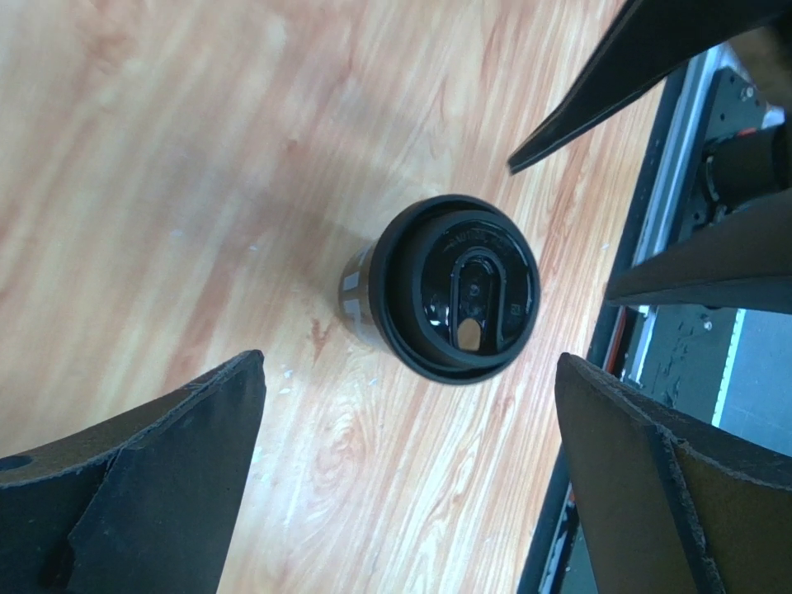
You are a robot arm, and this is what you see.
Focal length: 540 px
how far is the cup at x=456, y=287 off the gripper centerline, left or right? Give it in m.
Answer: 0.020 metres right
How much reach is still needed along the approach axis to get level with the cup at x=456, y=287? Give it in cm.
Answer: 7.4 centimetres
